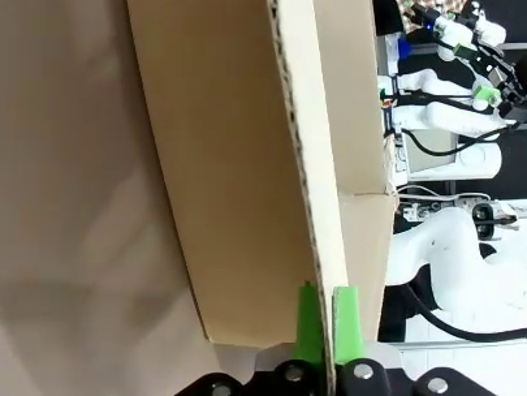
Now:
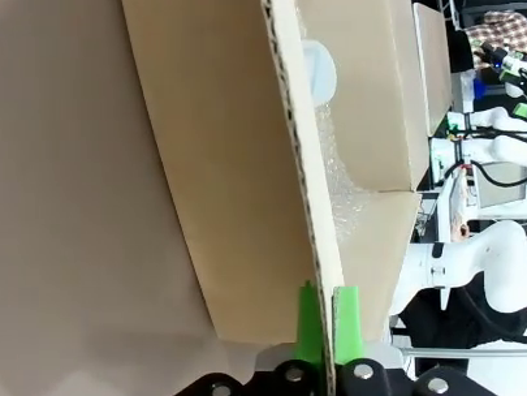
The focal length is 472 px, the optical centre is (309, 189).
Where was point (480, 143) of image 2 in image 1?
[411, 111]
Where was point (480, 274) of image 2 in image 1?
[426, 267]
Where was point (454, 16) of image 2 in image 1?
out of view
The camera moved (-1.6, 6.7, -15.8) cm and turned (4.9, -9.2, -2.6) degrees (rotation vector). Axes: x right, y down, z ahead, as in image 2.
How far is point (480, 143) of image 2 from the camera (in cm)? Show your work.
Same point in image 1: (411, 111)
Lens distortion: too large to triangulate
Depth ≈ 220.2 cm
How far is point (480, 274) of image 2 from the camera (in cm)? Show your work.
Same point in image 1: (426, 267)
Lens distortion: too large to triangulate
Depth ≈ 114.1 cm
